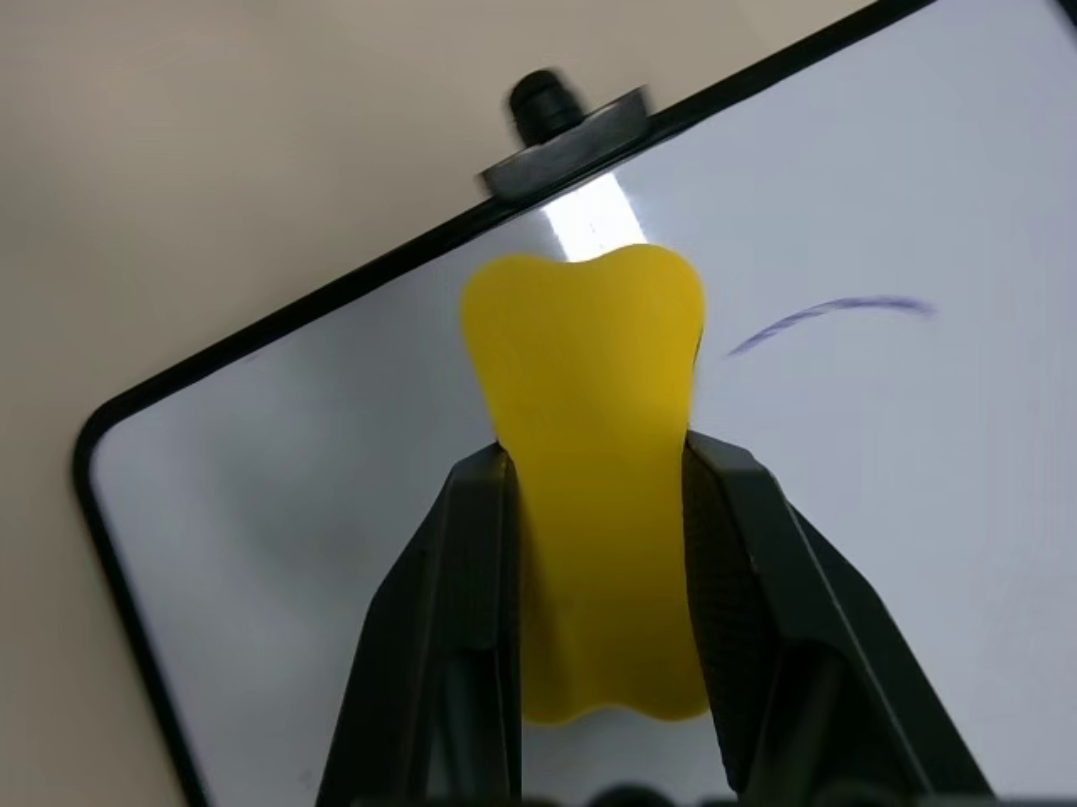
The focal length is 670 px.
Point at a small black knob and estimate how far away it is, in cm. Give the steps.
Location: (544, 105)
Endpoints: (515, 119), (571, 91)
Size in pixels = √((571 - 515)² + (119 - 91)²) = 63 px
Actual size ≈ 1.0 cm
Distance = focal length × actual size / size in pixels = 670 × 1.0 / 63 = 10.6 cm
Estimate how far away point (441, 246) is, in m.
0.110
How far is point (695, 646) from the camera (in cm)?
9.1
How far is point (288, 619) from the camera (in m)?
0.108
